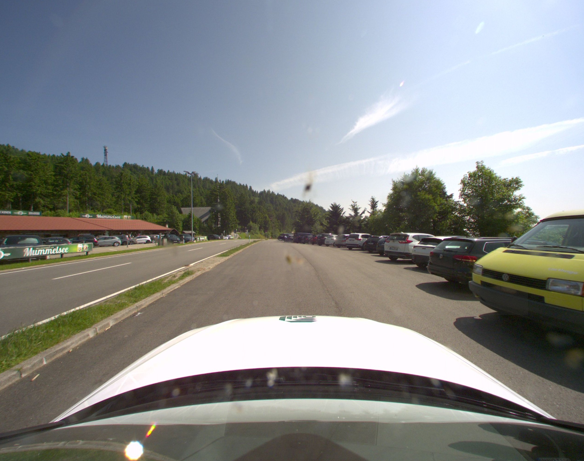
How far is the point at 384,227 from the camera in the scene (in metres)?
28.0

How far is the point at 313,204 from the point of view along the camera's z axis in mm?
50165

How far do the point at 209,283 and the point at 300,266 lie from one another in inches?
175

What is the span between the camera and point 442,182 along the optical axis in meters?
22.8

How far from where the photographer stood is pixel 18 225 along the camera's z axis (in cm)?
4344

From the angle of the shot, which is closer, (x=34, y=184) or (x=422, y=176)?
(x=422, y=176)

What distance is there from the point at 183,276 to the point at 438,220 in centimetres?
2611

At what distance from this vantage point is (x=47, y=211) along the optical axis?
6684 centimetres

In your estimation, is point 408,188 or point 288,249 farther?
point 408,188

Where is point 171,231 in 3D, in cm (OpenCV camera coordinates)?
(-3647, 45, 6834)

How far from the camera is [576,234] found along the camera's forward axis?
11.3ft

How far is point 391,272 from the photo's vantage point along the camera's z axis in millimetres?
8518

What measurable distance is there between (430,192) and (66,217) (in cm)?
8052

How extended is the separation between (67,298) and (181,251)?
46.0 ft

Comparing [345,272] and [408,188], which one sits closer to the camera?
[345,272]

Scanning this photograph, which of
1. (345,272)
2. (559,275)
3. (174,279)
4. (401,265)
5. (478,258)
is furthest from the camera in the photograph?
(401,265)

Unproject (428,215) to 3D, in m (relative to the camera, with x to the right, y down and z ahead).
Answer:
(14.75, -1.58, 23.95)

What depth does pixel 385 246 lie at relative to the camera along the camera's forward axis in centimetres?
1282

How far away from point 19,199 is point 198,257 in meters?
98.6

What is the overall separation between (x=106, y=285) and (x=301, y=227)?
4378 centimetres

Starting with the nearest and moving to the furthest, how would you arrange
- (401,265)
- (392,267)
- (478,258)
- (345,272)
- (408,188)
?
1. (478,258)
2. (345,272)
3. (392,267)
4. (401,265)
5. (408,188)

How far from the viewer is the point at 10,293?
596 cm

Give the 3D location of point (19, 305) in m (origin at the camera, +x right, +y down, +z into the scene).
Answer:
(-5.83, 1.58, 4.87)
